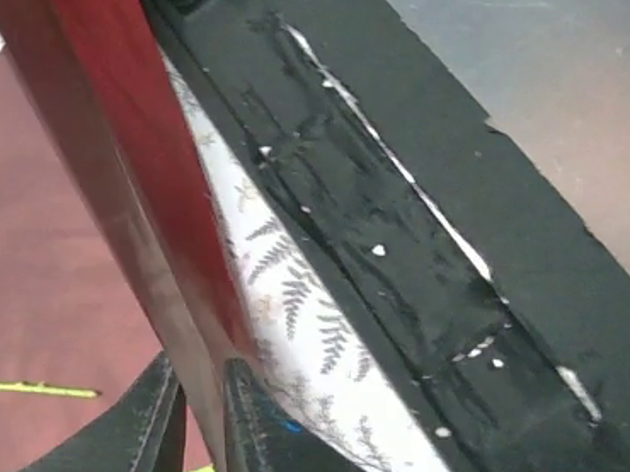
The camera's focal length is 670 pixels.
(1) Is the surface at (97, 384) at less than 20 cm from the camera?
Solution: no
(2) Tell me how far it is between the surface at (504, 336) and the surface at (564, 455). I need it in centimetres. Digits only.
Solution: 6.6
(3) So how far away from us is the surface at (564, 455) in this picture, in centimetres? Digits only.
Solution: 35.3
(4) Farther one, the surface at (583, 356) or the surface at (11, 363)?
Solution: surface at (11, 363)
